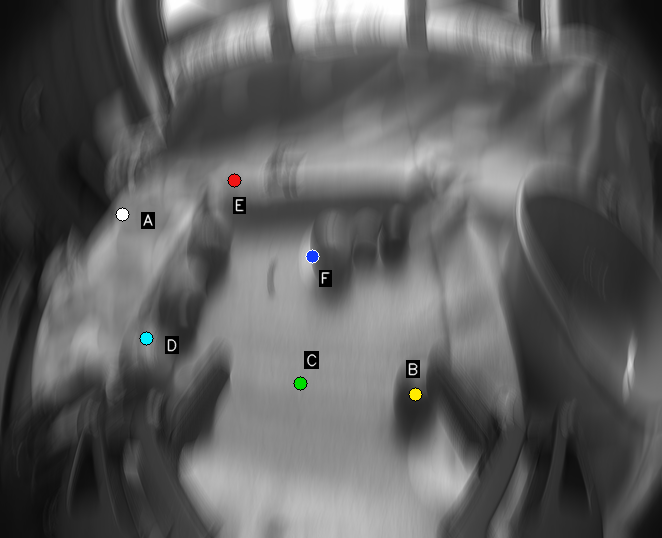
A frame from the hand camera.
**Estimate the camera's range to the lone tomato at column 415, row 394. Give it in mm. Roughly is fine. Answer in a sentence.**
The lone tomato at column 415, row 394 is at a depth of 120 mm.

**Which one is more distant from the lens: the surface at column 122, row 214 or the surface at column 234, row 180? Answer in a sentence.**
Of the surface at column 122, row 214 and the surface at column 234, row 180, the camera is farther from the surface at column 122, row 214.

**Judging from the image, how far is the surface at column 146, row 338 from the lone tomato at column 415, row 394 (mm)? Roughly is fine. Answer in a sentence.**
The real-world distance between the surface at column 146, row 338 and the lone tomato at column 415, row 394 is approximately 184 mm.

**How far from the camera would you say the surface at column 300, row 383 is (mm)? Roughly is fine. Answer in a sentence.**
The estimated depth of the surface at column 300, row 383 from the camera is 156 mm.

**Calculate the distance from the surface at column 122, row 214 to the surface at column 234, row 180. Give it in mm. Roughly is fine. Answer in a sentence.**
Going straight from the surface at column 122, row 214 to the surface at column 234, row 180 covers 266 mm.

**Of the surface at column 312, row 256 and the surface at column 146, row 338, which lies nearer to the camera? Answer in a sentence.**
Of the two, the surface at column 312, row 256 and the surface at column 146, row 338, the one nearest the camera is the surface at column 146, row 338.

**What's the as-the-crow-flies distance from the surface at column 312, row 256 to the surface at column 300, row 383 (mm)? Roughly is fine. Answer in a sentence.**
The 3D distance between the surface at column 312, row 256 and the surface at column 300, row 383 comes to 113 mm.

